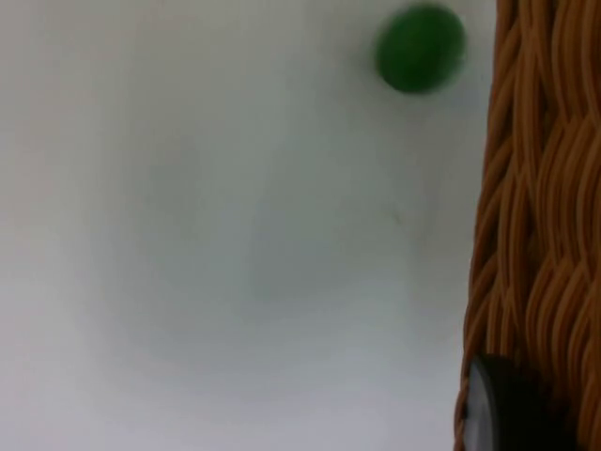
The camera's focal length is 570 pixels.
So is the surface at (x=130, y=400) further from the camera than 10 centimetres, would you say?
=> yes
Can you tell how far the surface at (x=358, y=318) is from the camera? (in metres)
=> 0.308 metres
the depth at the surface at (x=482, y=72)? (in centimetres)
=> 33.6 centimetres
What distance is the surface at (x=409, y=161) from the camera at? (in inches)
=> 12.5 inches
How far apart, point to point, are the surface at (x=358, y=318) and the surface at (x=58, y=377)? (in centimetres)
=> 14.7 centimetres
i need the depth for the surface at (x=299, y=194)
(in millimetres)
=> 288 millimetres
